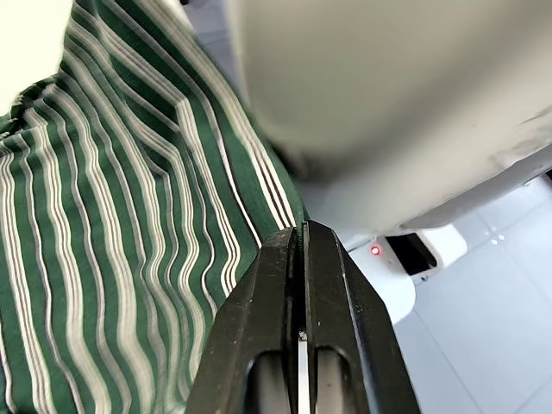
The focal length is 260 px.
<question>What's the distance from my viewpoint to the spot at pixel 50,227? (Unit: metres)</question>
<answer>It's roughly 0.200 metres from the lens.</answer>
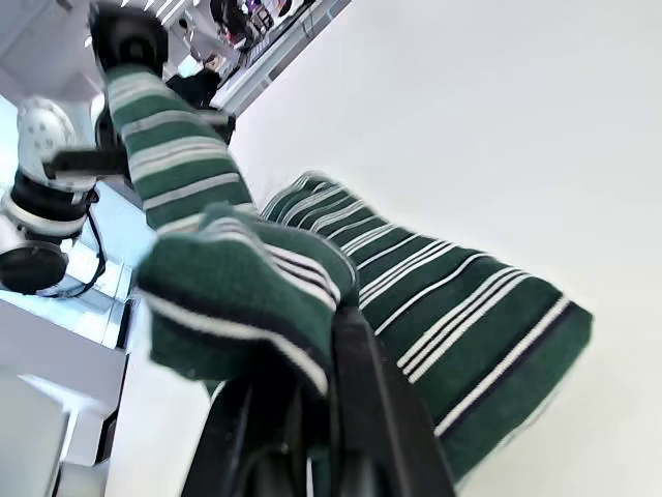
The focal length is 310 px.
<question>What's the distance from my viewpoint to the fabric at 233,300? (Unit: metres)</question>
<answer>It's roughly 0.057 metres from the lens.</answer>
